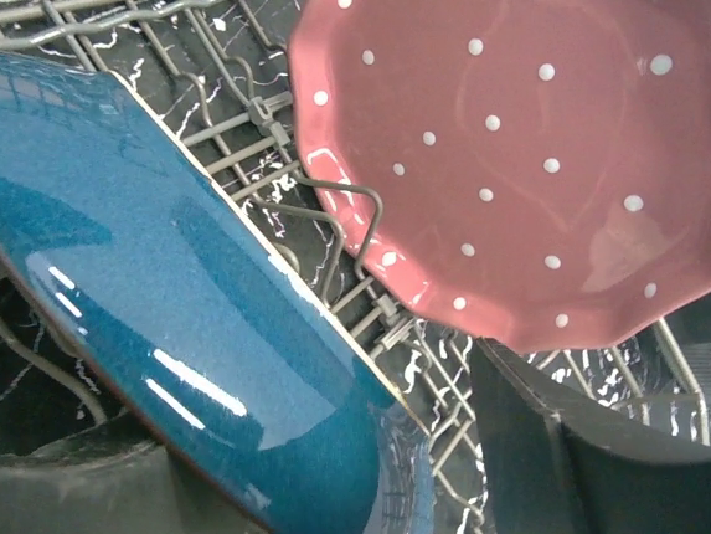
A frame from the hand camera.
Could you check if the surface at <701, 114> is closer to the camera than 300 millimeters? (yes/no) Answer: Yes
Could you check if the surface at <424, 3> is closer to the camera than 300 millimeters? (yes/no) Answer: Yes
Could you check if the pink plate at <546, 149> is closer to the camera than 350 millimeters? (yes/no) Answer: Yes
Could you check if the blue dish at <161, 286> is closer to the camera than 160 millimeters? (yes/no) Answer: Yes
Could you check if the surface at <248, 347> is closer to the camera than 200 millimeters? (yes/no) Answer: Yes
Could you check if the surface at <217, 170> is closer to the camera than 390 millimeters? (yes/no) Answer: Yes
